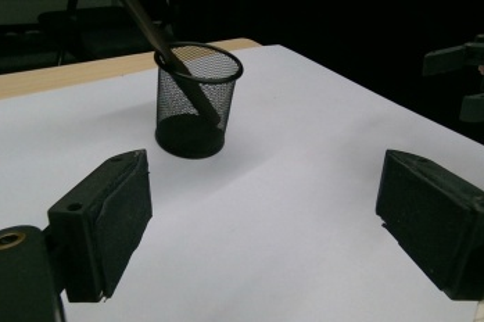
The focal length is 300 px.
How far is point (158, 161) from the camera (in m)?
0.325
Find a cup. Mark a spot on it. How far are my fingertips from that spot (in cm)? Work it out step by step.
Where the fingertips would meet: pixel (272, 171), depth ≈ 11.2 cm
Cup: pixel (197, 104), depth ≈ 29.5 cm
Ahead = object depth - fingertip depth = 29.5 - 11.2 = 18.3 cm
Right of the fingertips ≈ -5.7 cm
Down from the fingertips ≈ -6.2 cm
Straight-line distance = √(ahead² + right² + down²) = √(18.3² + (-5.7)² + (-6.2)²) = 20.1 cm
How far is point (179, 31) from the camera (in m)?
1.322
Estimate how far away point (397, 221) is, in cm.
9.5
